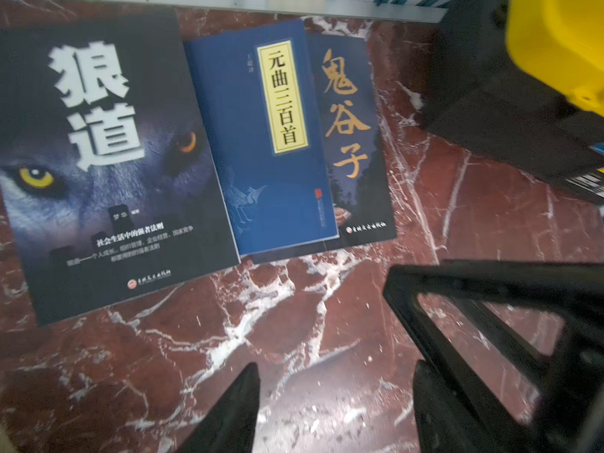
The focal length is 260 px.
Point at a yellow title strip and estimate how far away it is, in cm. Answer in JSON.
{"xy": [283, 97], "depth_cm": 22.5}
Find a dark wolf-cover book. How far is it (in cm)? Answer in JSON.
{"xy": [101, 166], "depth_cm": 19.8}
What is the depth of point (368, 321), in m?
0.27
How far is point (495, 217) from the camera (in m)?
0.34
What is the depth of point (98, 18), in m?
0.22
